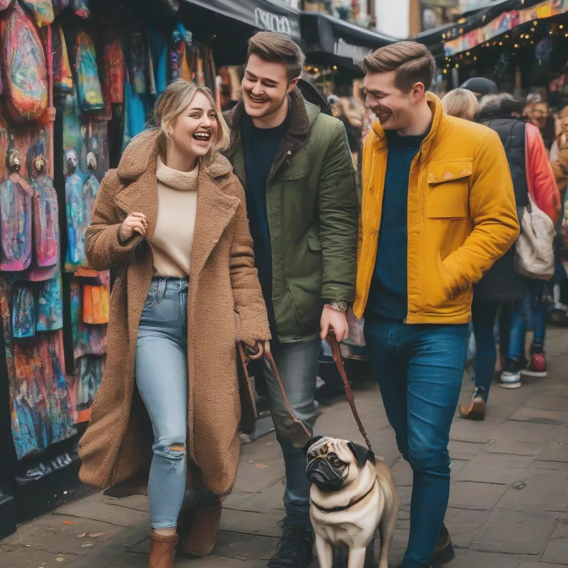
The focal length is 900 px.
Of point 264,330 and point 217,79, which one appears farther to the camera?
point 217,79

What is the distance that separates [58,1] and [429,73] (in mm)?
2094

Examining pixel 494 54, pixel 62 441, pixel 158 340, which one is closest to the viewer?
pixel 158 340

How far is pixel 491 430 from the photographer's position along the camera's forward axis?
6.00 metres

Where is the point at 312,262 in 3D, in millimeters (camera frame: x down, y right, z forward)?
(-92, 119, 3783)

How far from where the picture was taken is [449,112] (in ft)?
19.0

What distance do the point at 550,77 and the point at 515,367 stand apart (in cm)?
472

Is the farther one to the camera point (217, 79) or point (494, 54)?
point (494, 54)

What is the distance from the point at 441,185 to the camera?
3.37m

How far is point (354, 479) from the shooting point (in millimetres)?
3354

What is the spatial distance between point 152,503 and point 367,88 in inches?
71.8

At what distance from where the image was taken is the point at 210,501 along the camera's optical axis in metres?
4.05

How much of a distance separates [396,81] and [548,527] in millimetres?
2226

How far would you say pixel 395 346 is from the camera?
3.53m

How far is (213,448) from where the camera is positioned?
3700 millimetres

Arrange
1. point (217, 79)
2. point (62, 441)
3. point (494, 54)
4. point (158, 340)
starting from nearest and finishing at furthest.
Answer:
point (158, 340), point (62, 441), point (217, 79), point (494, 54)

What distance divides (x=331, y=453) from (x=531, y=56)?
8.52m

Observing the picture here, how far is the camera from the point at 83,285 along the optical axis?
4.97 metres

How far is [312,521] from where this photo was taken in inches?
135

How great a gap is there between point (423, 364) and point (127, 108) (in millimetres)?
2705

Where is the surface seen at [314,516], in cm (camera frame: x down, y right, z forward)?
(88, 11, 340)

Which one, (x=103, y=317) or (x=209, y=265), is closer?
(x=209, y=265)

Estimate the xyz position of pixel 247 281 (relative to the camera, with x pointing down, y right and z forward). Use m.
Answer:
(-0.01, -0.15, 3.76)
